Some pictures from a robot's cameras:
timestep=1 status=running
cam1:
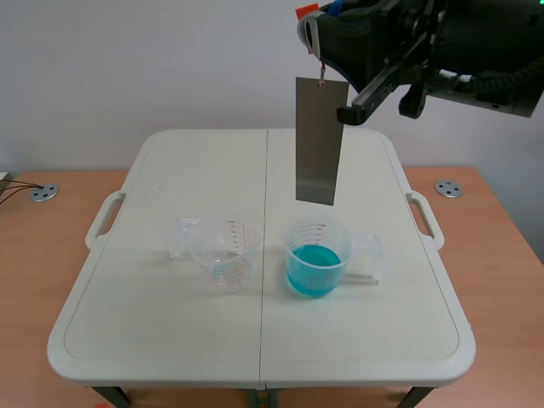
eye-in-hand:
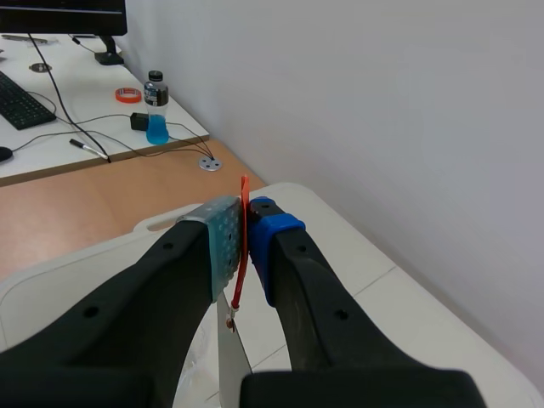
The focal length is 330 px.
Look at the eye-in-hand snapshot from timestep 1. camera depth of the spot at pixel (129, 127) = 1.09m
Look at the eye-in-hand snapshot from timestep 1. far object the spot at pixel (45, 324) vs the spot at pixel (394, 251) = the spot at pixel (394, 251)
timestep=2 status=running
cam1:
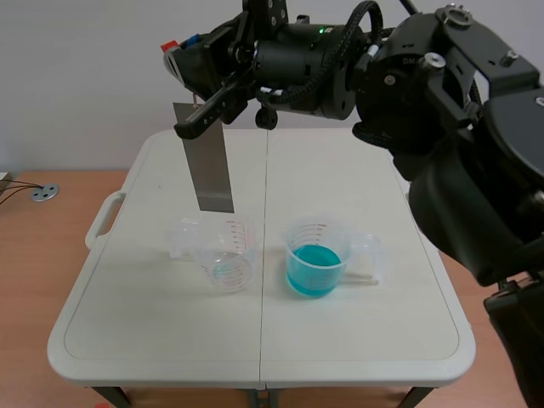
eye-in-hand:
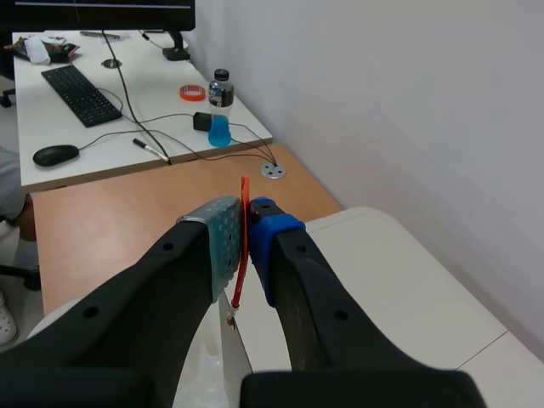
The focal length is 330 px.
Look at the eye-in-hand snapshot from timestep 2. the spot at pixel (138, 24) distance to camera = 1.13m
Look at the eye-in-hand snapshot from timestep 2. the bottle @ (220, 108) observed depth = 0.93m
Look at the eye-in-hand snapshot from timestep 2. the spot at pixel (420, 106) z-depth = 0.63m
